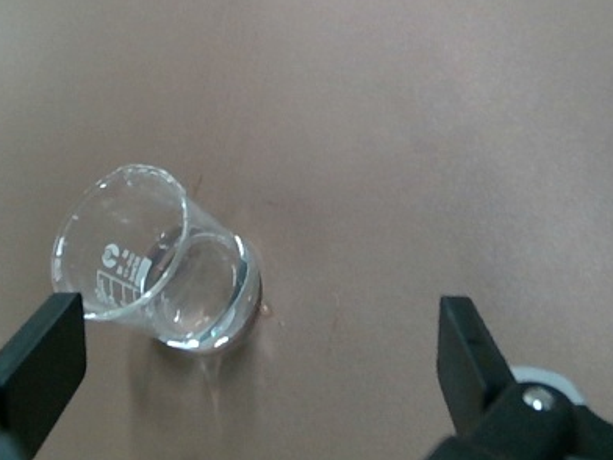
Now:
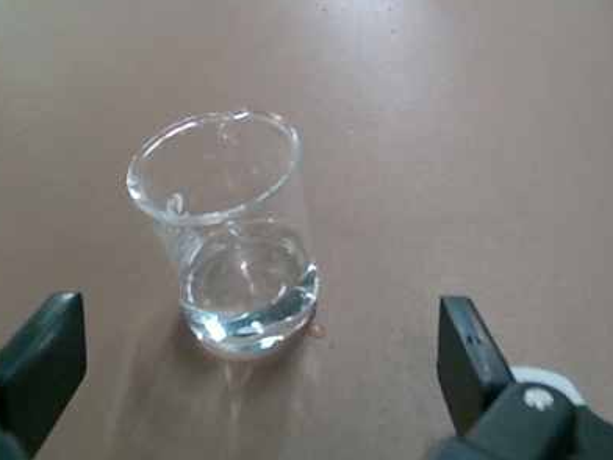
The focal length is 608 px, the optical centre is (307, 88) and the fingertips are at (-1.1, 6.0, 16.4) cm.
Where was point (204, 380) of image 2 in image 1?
[186, 376]
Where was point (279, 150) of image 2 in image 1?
[181, 188]
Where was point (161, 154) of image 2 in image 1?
[82, 220]
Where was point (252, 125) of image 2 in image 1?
[151, 172]
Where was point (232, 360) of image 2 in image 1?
[204, 354]
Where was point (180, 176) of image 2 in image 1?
[105, 233]
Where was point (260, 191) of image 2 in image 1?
[179, 226]
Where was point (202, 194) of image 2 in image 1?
[131, 240]
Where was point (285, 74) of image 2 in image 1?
[193, 22]
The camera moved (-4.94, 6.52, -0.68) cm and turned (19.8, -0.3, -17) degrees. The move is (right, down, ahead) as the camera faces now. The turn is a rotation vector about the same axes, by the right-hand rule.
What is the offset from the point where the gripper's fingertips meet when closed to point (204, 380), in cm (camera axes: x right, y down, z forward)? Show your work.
In image 1: (186, 376)
Lens distortion: small
Corrected for the turn = (186, 376) rotated by (-19.8, 0.3, 17) degrees = (22, 626)
Parallax in y = 626 - 380 = 246 px
Pixels from centre = 626 - 88 = 538 px
Depth = (focal length * move down - pixels from centre * move ahead) / parallax = (608 * 6.52 - 538 * (-0.68)) / 246 = (3964.16 - (-365.84)) / 246 = 4330 / 246 = 17.6 cm
Right of the camera = (x - centre x) * depth / focal length = (204 - 307) * 17.6 / 608 = -3.0 cm
Down from the camera = (y - centre y) * depth / focal length = (380 - 88) * 17.6 / 608 = 8.5 cm
From the fingertips = (right, down, depth) - fingertips = (-3.0, 8.5, 17.6) - (-1.1, 6.0, 16.4) = (-1.9, 2.5, 1.2) cm
Between the fingers? no
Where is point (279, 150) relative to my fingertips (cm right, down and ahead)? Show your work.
In image 1: (181, 188)
Lens distortion: small
Corrected for the turn = (181, 188) rotated by (-19.8, 0.3, 17) degrees = (110, 374)
Parallax in y = 374 - 150 = 224 px
Pixels from centre = 374 - 88 = 286 px
Depth = (focal length * move down - pixels from centre * move ahead) / parallax = (608 * 6.52 - 286 * (-0.68)) / 224 = (3964.16 - (-194.48)) / 224 = 4158.64 / 224 = 18.6 cm
Right of the camera = (x - centre x) * depth / focal length = (279 - 307) * 18.6 / 608 = -0.9 cm
Down from the camera = (y - centre y) * depth / focal length = (150 - 88) * 18.6 / 608 = 1.9 cm
From the fingertips = (right, down, depth) - fingertips = (-0.9, 1.9, 18.6) - (-1.1, 6.0, 16.4) = (0.2, -4.1, 2.2) cm
Between the fingers? no
